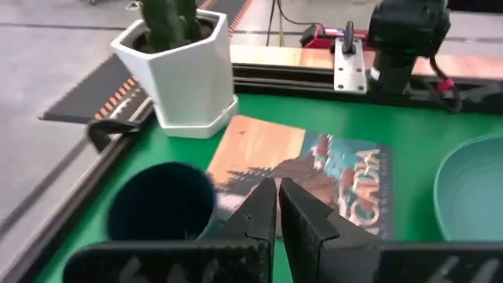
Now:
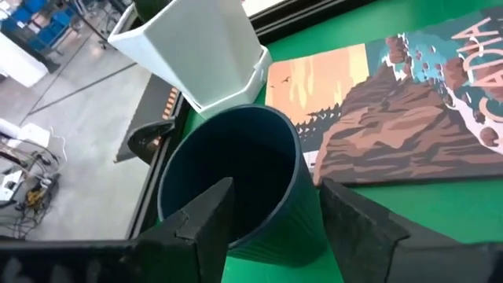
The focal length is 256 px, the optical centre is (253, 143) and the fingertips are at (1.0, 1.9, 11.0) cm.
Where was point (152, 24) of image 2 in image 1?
[158, 57]
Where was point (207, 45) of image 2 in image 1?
[193, 85]
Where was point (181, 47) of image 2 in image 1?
[172, 79]
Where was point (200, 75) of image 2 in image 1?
[177, 101]
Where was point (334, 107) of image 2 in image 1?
[267, 169]
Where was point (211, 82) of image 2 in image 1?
[184, 110]
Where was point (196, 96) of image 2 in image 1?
[167, 115]
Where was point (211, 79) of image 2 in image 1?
[184, 107]
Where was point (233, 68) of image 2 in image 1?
[204, 107]
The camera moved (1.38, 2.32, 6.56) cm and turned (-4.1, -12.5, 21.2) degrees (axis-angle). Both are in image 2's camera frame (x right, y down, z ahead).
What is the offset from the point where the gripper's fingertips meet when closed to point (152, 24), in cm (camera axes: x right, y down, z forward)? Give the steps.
Same point in image 1: (158, 57)
Lens distortion: small
Without the rotation = (158, 57) rotated by (4.1, 12.5, -21.2) degrees = (189, 72)
Shift in y = 72 - 24 = 48 px
Pixels from centre = 72 - 143 = -71 px
Depth = (focal length * move down - pixels from centre * move ahead) / shift = (256 * 2.32 - (-71) * 6.56) / 48 = (593.92 - (-465.76)) / 48 = 1059.68 / 48 = 22.1 cm
Right of the camera: about -8.9 cm
Down from the camera: about -10.4 cm
Offset = (right, down, depth) - fingertips = (-8.9, -10.4, 22.1) - (1.0, 1.9, 11.0) = (-9.9, -12.3, 11.1) cm
Is that point where the fingertips would close? no
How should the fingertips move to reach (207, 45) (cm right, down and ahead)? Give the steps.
Same point in image 1: (193, 85)
Lens distortion: small
Without the rotation = (193, 85) rotated by (4.1, 12.5, -21.2) degrees = (228, 83)
Shift in y = 83 - 45 = 38 px
Pixels from centre = 83 - 143 = -60 px
Depth = (focal length * move down - pixels from centre * move ahead) / shift = (256 * 2.32 - (-60) * 6.56) / 38 = (593.92 - (-393.6)) / 38 = 987.52 / 38 = 26.0 cm
Right of the camera = (x - centre x) * depth / focal length = (207 - 253) * 26.0 / 256 = -4.7 cm
Down from the camera = (y - centre y) * depth / focal length = (45 - 143) * 26.0 / 256 = -10.0 cm
Offset = (right, down, depth) - fingertips = (-4.7, -10.0, 26.0) - (1.0, 1.9, 11.0) = (-5.7, -11.9, 15.0) cm
Is that point where the fingertips would close? no
